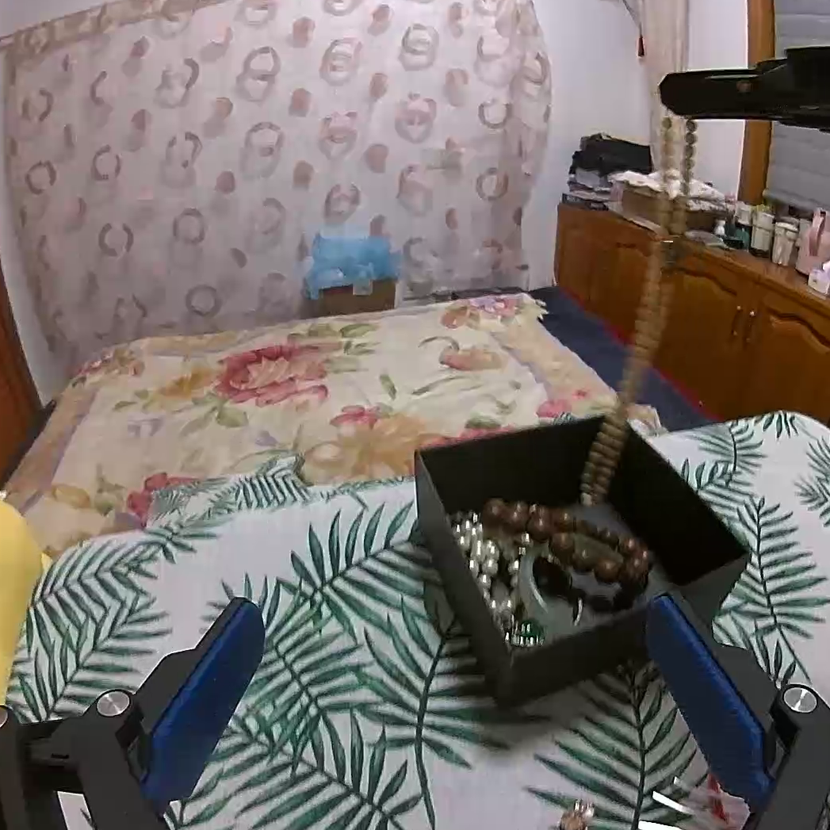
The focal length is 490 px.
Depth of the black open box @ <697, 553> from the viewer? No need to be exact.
0.23 m.
